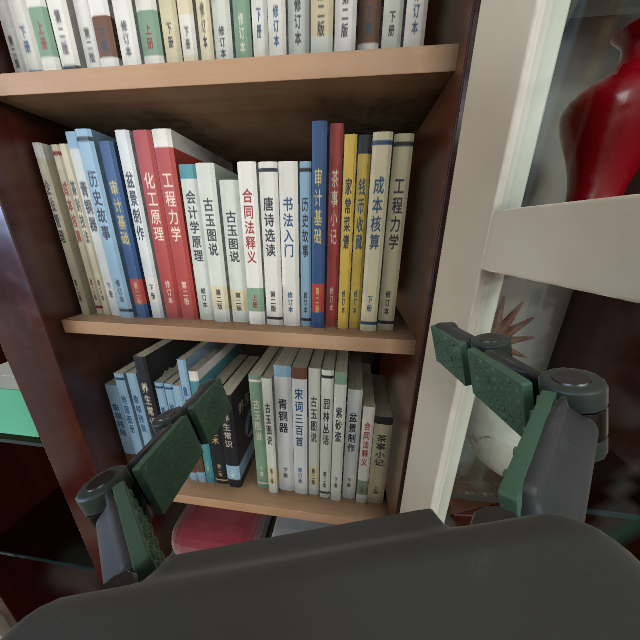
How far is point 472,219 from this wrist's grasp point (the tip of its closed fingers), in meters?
0.158

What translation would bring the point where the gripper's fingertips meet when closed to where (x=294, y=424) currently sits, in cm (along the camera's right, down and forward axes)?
(-4.6, 14.0, 25.7)

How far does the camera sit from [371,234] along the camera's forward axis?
0.309 meters

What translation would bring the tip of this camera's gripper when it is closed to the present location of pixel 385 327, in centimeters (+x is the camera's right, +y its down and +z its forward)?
(8.5, -2.2, 18.4)

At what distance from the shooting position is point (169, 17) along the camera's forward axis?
27.0 cm

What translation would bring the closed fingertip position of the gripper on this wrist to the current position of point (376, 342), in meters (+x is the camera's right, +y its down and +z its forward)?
(0.068, -0.003, 0.158)

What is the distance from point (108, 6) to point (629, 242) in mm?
485

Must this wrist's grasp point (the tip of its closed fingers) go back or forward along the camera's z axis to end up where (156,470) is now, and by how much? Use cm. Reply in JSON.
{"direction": "back", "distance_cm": 6.1}

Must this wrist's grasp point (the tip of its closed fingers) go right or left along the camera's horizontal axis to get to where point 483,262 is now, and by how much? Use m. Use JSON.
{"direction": "right", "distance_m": 0.113}

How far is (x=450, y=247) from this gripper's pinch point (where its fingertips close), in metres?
0.157

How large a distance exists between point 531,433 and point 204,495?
55.8 cm

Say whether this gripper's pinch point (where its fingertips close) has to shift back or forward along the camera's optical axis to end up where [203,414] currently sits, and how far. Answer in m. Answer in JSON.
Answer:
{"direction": "back", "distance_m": 0.022}

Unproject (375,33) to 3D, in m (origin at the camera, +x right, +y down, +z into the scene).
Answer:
(0.056, -0.287, 0.258)

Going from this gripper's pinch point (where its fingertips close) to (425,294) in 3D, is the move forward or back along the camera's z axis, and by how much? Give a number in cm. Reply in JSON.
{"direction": "forward", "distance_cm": 12.4}

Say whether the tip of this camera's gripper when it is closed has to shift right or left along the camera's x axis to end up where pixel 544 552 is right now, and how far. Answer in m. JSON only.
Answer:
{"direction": "right", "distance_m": 0.023}

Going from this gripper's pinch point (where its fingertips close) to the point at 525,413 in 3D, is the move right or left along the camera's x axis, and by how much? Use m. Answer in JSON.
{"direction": "right", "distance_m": 0.067}

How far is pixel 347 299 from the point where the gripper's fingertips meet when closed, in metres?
0.188

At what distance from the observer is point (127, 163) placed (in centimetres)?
32.3

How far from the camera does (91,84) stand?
0.895 feet

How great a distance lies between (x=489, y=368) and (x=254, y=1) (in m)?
0.398
